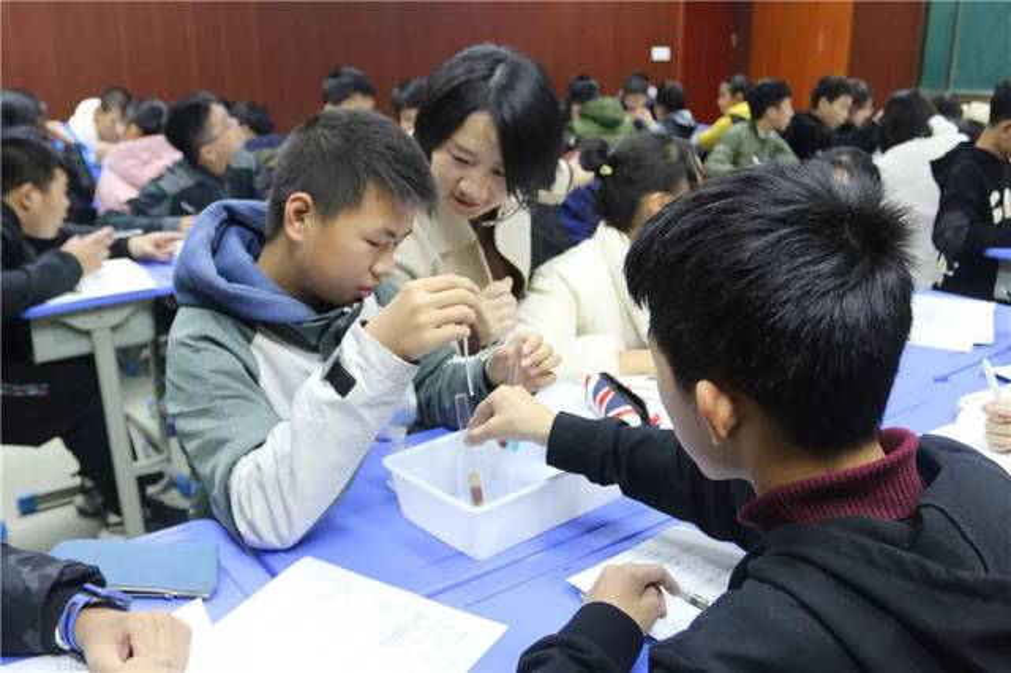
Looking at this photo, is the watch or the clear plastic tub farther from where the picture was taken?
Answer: the clear plastic tub
